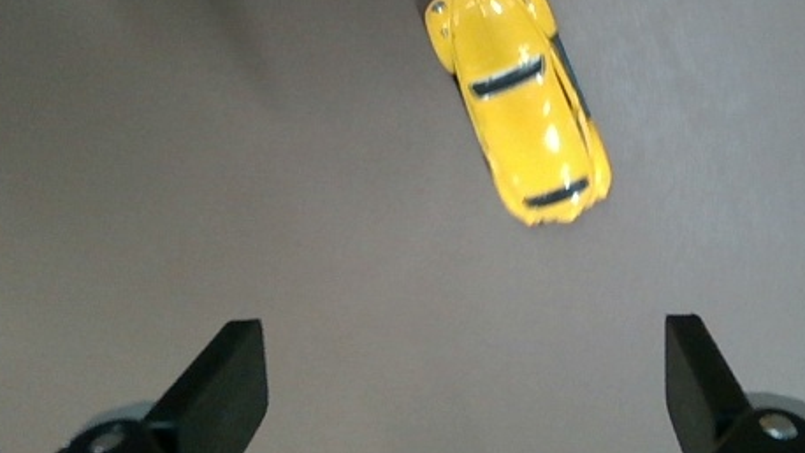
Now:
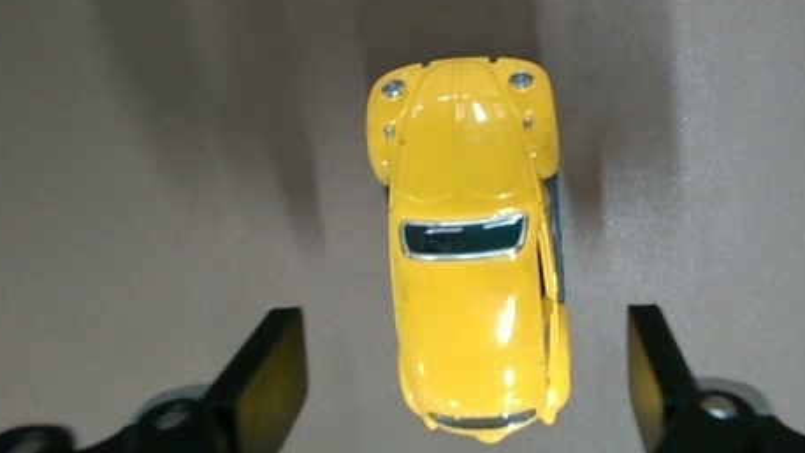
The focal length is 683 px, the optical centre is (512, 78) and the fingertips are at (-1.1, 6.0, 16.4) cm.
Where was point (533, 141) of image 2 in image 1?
[533, 12]
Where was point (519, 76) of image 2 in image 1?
out of view
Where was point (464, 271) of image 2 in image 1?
[515, 98]
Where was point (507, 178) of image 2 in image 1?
[524, 38]
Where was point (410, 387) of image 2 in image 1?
[502, 182]
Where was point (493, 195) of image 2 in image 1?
[519, 50]
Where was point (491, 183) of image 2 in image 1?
[515, 44]
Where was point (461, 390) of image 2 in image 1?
[535, 174]
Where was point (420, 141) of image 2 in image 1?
[465, 32]
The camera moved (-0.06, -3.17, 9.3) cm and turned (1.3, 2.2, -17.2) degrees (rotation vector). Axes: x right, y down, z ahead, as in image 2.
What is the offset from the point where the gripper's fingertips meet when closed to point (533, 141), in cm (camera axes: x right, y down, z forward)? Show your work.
Same point in image 1: (533, 12)
Lens distortion: small
Without the rotation = (533, 12) rotated by (-1.3, -2.2, 17.2) degrees = (523, 33)
Disparity in y = 33 − 141 = -108 px
Pixels from centre = 33 − 78 = -45 px
Depth = (focal length × move down − pixels from centre × move ahead) ÷ disparity = (683 × (-3.17) − (-45) × 9.3) ÷ (-108) = (-2165.11 − (-418.5)) ÷ (-108) = -1746.61 ÷ (-108) = 16.2 cm
Right of the camera = (x − centre x) × depth ÷ focal length = (533 − 512) × 16.2 ÷ 683 = 0.5 cm
Down from the camera = (y − centre y) × depth ÷ focal length = (141 − 78) × 16.2 ÷ 683 = 1.5 cm
From the fingertips = (right, down, depth) − fingertips = (0.5, 1.5, 16.2) − (-1.1, 6.0, 16.4) = (1.6, -4.5, -0.2) cm
Would the fingertips close on that exact spot? no
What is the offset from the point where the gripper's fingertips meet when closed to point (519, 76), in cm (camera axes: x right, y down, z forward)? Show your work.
Same point in image 1: out of view, so can't triangulate
Depth by eye ≈ 16.1 cm
Right of the camera = (x − centre x) × depth ÷ focal length = (519 − 512) × 16.1 ÷ 683 = 0.2 cm
Down from the camera = (y − centre y) × depth ÷ focal length = (76 − 78) × 16.1 ÷ 683 = 0.0 cm
From the fingertips = (right, down, depth) − fingertips = (0.2, 0.0, 16.1) − (-1.1, 6.0, 16.4) = (1.3, -6.0, -0.3) cm
Would the fingertips close on that exact spot? no
